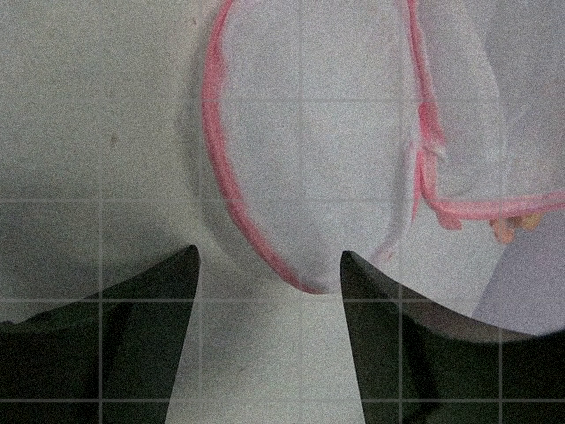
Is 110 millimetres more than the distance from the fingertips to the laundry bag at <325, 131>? yes
